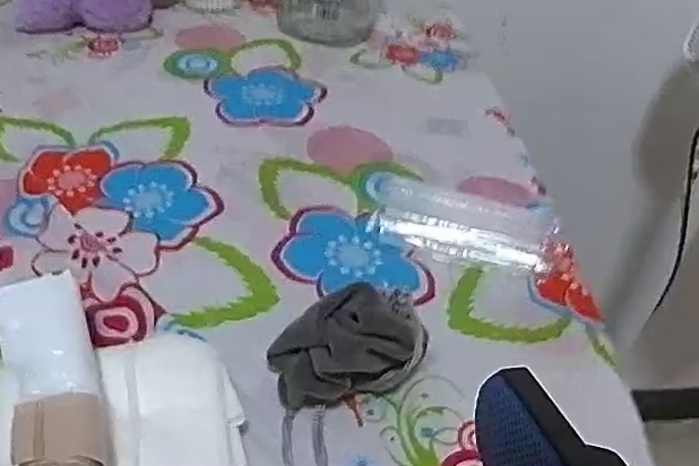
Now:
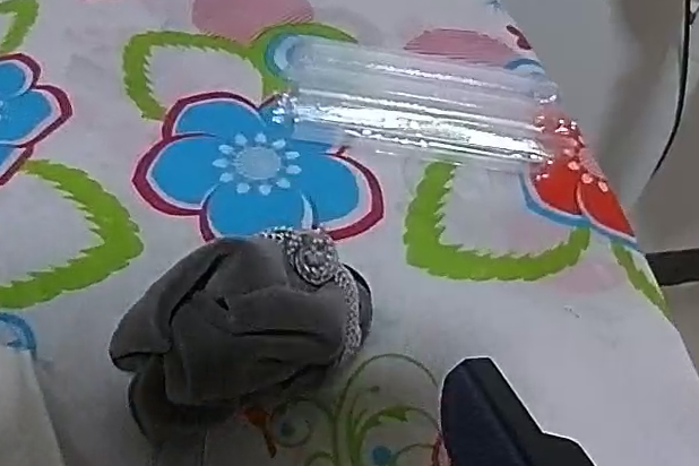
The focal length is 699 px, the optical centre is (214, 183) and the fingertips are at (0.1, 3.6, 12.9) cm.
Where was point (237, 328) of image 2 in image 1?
[362, 330]
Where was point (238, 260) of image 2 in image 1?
[363, 294]
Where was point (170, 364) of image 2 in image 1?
[317, 352]
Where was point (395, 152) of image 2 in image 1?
[444, 258]
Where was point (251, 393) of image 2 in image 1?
[361, 374]
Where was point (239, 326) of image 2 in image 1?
[363, 329]
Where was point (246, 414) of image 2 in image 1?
[345, 401]
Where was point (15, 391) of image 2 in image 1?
[215, 366]
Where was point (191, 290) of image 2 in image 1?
[334, 309]
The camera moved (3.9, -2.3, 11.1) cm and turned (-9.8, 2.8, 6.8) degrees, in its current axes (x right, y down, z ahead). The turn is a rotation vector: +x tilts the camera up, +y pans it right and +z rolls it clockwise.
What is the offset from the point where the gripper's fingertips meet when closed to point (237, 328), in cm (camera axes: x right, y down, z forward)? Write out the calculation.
Match in image 1: (362, 330)
Lens distortion: small
With the camera's turn undone = (362, 330) rotated by (9.8, -2.8, -6.8) degrees = (333, 192)
Parallax in y = 192 - 328 = -136 px
Pixels from centre = 192 - 183 = 9 px
Depth = (focal length * move down - pixels from centre * move ahead) / parallax = (699 * (-2.3) - 9 * 11.1) / (-136) = (-1607.7 - 99.9) / (-136) = -1707.6 / (-136) = 12.6 cm
Right of the camera = (x - centre x) * depth / focal length = (237 - 214) * 12.6 / 699 = 0.4 cm
Down from the camera = (y - centre y) * depth / focal length = (328 - 183) * 12.6 / 699 = 2.6 cm
Offset = (right, down, depth) - fingertips = (0.4, 2.6, 12.6) - (0.1, 3.6, 12.9) = (0.3, -1.0, -0.3) cm
If I closed now, would that point be between the fingertips? maybe
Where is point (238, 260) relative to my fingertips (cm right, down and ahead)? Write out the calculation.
Match in image 1: (363, 294)
Lens distortion: small
With the camera's turn undone = (363, 294) rotated by (9.8, -2.8, -6.8) degrees = (331, 157)
Parallax in y = 157 - 260 = -103 px
Pixels from centre = 157 - 183 = -26 px
Depth = (focal length * move down - pixels from centre * move ahead) / parallax = (699 * (-2.3) - (-26) * 11.1) / (-103) = (-1607.7 - (-288.6)) / (-103) = -1319.1 / (-103) = 12.8 cm
Right of the camera = (x - centre x) * depth / focal length = (238 - 214) * 12.8 / 699 = 0.4 cm
Down from the camera = (y - centre y) * depth / focal length = (260 - 183) * 12.8 / 699 = 1.4 cm
Offset = (right, down, depth) - fingertips = (0.4, 1.4, 12.8) - (0.1, 3.6, 12.9) = (0.3, -2.2, -0.1) cm
If I closed now, would that point be between the fingertips? no
